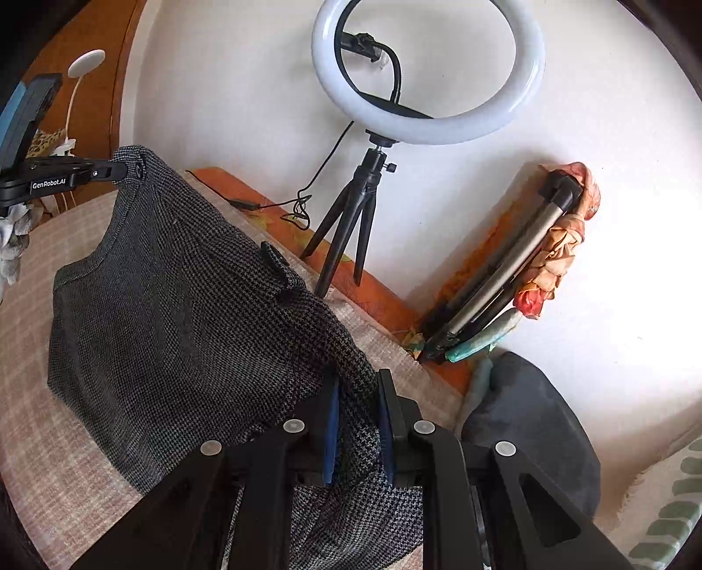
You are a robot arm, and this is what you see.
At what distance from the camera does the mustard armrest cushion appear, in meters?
no mustard armrest cushion in this image
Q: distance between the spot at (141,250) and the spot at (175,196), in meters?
0.050 m
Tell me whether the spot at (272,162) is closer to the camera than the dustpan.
not found
